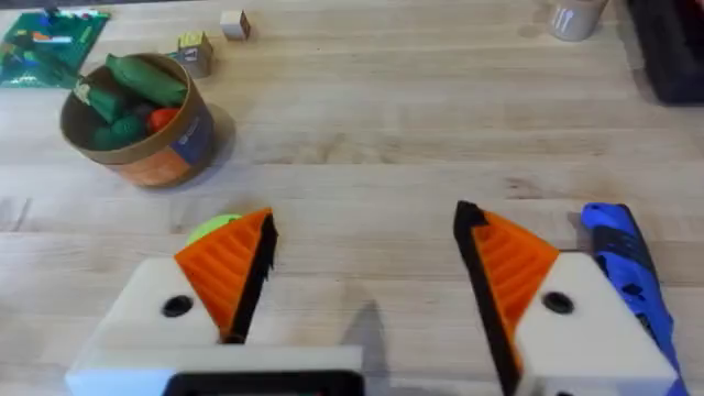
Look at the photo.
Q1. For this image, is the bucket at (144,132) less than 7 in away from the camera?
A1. nope

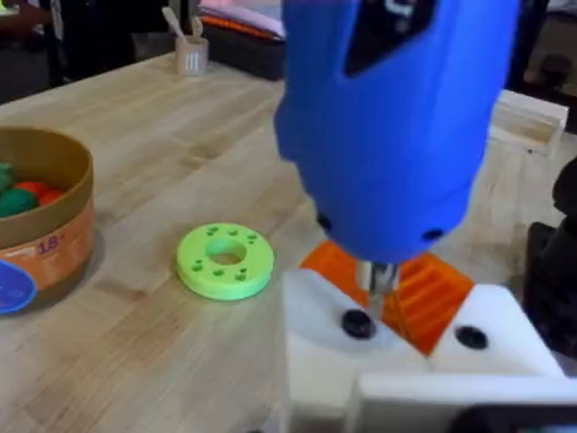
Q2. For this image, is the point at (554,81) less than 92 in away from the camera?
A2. yep

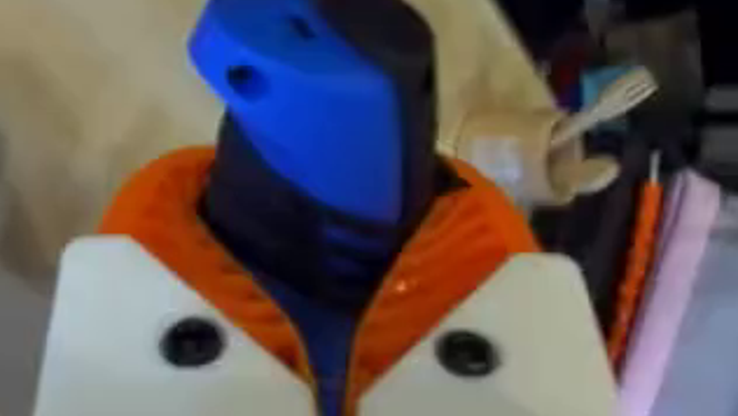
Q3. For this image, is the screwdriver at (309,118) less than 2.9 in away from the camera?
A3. nope

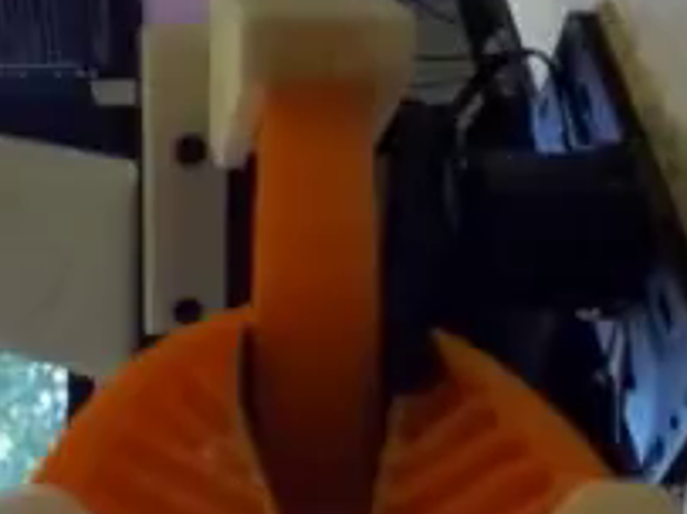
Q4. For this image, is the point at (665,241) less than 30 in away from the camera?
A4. yep

